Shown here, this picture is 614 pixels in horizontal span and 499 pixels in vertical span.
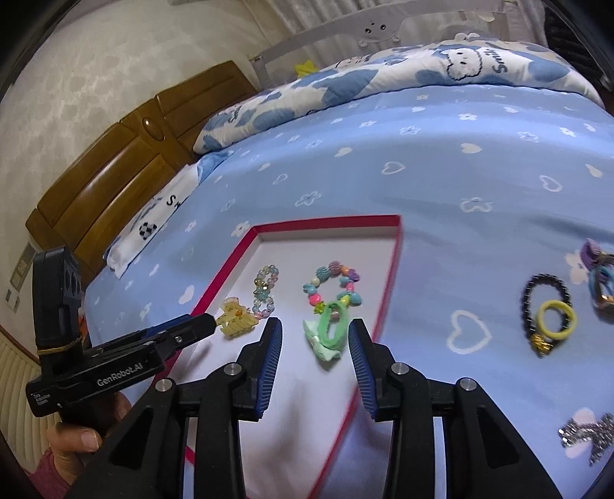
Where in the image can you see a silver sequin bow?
[587,434]

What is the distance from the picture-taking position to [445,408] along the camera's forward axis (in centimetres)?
6.1

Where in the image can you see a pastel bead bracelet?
(265, 294)

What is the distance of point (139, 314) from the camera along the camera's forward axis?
375mm

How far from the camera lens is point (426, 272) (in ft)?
0.65

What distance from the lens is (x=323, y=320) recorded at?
0.19m

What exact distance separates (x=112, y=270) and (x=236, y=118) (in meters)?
0.96

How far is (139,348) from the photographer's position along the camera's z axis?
10.4cm

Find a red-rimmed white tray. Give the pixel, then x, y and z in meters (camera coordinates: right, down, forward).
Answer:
(388, 292), at (0.063, 0.024, 0.187)

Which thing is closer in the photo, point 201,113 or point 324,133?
point 324,133

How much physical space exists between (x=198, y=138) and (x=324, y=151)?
1049 mm

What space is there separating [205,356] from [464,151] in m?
0.46

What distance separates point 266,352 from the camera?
9.1cm

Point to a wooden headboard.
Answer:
[115, 180]

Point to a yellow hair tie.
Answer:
(557, 321)

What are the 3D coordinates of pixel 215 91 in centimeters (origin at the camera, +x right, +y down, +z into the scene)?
(-65.4, -116.2, 118.7)

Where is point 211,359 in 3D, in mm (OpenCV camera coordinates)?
(-112, 107, 230)

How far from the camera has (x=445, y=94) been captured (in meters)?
0.47

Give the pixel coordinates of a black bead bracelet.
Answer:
(545,299)

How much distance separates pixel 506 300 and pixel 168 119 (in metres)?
1.57

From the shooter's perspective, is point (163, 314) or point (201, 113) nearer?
point (163, 314)

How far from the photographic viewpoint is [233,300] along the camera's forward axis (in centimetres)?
23.8

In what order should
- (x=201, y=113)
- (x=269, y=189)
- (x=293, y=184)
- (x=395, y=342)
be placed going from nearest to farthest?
(x=395, y=342) → (x=293, y=184) → (x=269, y=189) → (x=201, y=113)
